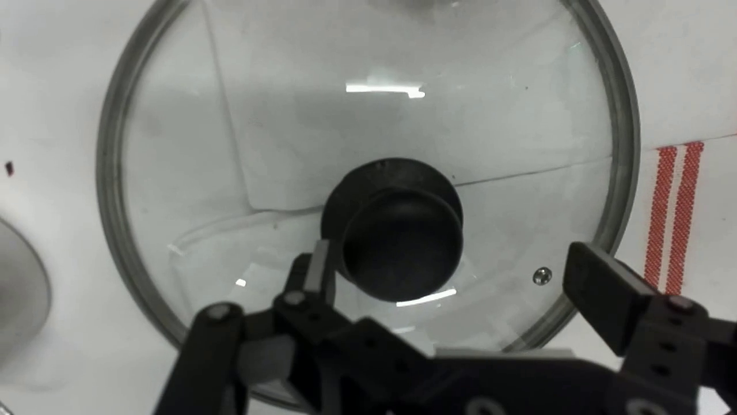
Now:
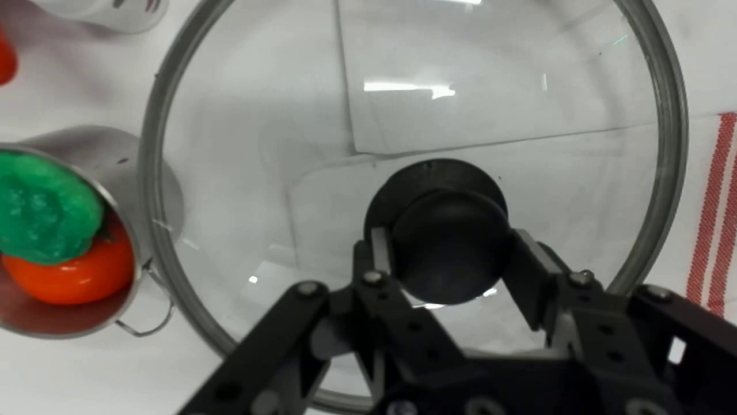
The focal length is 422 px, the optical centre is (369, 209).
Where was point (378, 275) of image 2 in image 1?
on the gripper
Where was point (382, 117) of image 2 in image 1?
[281, 169]
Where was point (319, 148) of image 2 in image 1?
[208, 209]
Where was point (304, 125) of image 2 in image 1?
[187, 183]
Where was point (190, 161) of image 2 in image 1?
[46, 233]
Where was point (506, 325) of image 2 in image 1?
hidden
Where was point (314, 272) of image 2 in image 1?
hidden
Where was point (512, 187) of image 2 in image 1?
hidden
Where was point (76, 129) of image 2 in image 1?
out of view
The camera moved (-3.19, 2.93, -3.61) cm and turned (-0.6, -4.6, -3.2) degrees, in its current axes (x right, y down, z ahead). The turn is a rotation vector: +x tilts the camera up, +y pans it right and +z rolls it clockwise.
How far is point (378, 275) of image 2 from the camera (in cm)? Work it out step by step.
In image 1: it moves with the camera, so can't triangulate
Depth ≈ 12.5 cm
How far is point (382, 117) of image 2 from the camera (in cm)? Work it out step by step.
In image 1: (281, 169)
Lens distortion: small
Corrected for the turn = (281, 169) rotated by (0.6, 4.6, 3.2) degrees = (318, 161)
Parallax in x = 318 − 382 = -64 px
Pixels from centre = 318 − 369 = -51 px
Depth = (focal length × move right − pixels from centre × move ahead) / parallax = (422 × (-3.19) − (-51) × (-3.61)) / (-64) = (-1346.18 − 184.11) / (-64) = -1530.29 / (-64) = 23.9 cm
